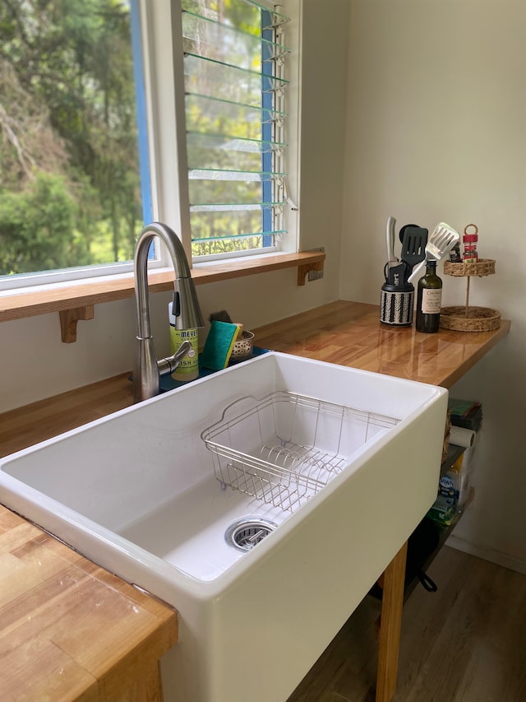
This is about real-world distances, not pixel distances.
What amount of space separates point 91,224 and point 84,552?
333cm

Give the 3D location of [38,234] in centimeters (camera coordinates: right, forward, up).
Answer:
(-147, 344, 76)

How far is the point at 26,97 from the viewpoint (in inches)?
112

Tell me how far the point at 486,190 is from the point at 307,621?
1.49m

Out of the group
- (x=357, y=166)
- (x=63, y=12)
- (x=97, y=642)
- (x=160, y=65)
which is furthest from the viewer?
(x=63, y=12)

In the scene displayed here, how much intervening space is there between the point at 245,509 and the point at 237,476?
11 centimetres

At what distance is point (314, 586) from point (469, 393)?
4.50ft

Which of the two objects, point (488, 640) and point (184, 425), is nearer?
point (184, 425)

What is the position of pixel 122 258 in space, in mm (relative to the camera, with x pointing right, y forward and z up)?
(-389, 1453, 254)

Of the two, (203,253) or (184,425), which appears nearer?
(184,425)

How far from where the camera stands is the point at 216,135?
5.13 feet

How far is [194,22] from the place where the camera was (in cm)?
140

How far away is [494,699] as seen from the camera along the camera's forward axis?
144 centimetres

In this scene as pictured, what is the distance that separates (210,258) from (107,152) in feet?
8.24

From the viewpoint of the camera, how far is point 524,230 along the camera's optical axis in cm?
166

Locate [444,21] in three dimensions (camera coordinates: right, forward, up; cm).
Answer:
(57, 167, 104)

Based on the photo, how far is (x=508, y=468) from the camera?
187cm

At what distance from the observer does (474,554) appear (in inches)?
79.4

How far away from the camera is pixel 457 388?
191 cm

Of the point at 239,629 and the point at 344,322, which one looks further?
the point at 344,322

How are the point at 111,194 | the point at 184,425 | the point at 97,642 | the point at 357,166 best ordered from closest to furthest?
the point at 97,642
the point at 184,425
the point at 357,166
the point at 111,194

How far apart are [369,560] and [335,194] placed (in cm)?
144

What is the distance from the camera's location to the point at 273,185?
5.96ft
